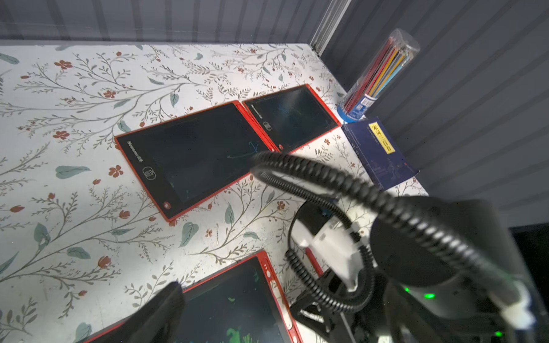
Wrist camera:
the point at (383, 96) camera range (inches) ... 24
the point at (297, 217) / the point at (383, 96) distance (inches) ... 22
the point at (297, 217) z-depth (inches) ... 9
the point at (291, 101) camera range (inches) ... 19
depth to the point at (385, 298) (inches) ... 4
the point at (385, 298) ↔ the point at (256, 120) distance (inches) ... 15
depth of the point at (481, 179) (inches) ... 19
